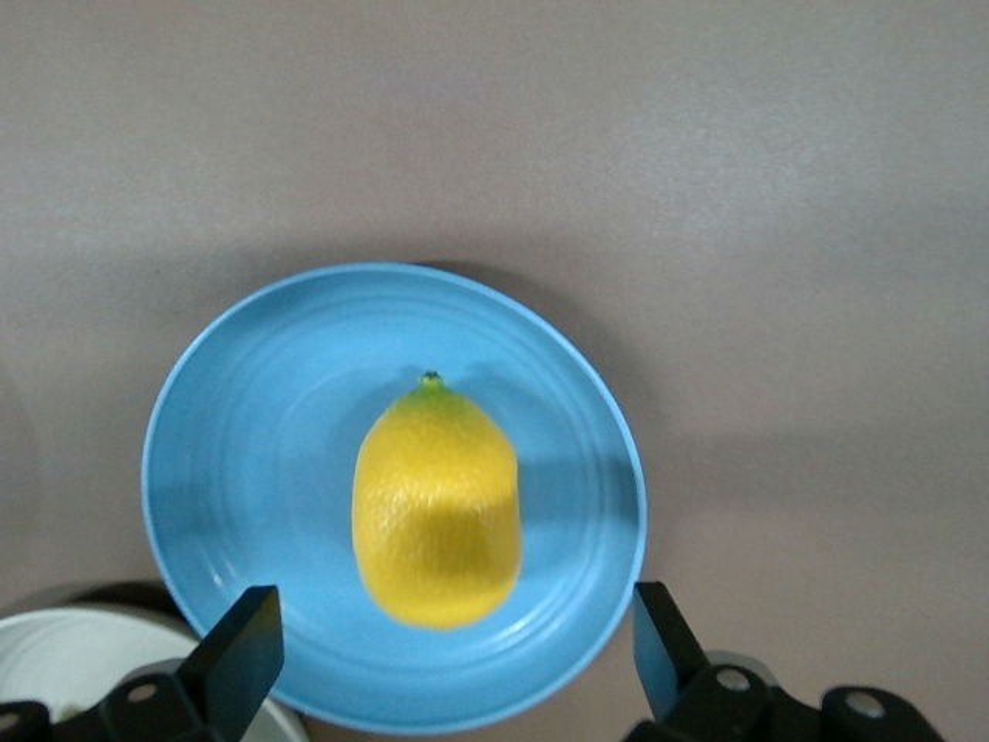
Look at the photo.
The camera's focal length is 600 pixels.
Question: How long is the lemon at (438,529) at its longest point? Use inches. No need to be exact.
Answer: It comes to about 3 in.

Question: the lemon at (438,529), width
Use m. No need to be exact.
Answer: Roughly 0.06 m.

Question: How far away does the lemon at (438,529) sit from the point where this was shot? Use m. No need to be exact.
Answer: Around 0.19 m.

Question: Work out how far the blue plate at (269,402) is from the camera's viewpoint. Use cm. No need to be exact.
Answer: 25 cm.

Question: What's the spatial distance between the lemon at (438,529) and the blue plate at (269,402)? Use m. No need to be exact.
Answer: Estimated: 0.10 m.

